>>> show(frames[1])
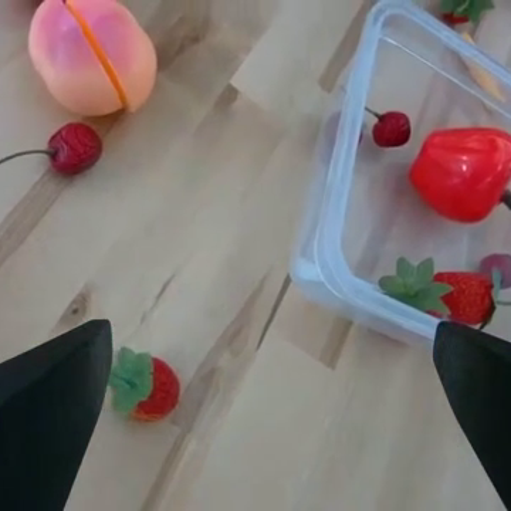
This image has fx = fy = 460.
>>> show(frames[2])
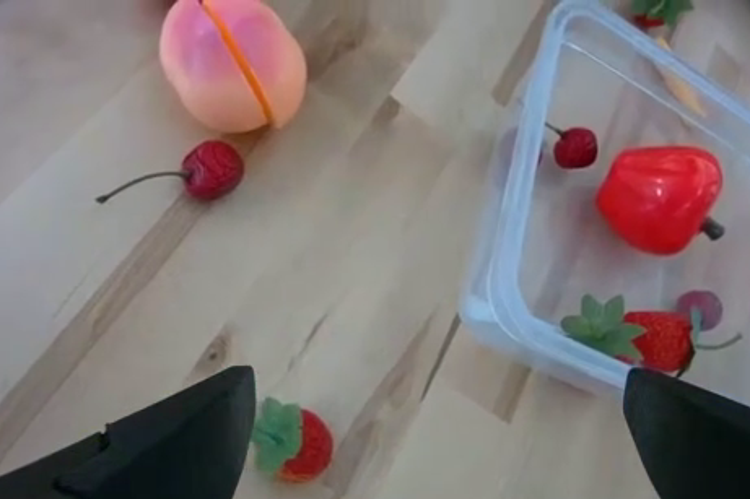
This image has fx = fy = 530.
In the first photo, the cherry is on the right.
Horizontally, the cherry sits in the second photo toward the right.
